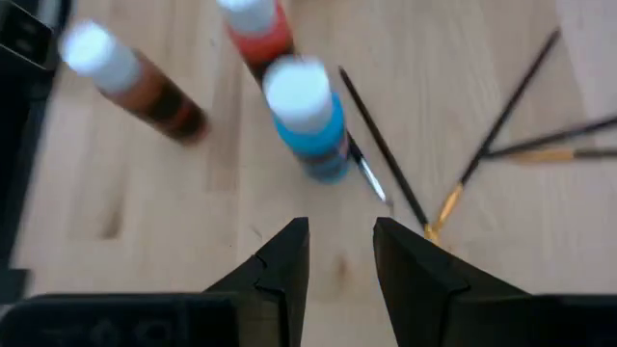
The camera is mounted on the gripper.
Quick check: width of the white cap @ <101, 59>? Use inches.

1.0

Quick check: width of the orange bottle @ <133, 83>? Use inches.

1.2

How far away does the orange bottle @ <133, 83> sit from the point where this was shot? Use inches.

6.8

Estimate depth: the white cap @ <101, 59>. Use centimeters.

15.5

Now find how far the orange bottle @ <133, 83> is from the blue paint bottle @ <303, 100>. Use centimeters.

10.8

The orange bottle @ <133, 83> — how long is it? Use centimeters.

10.3

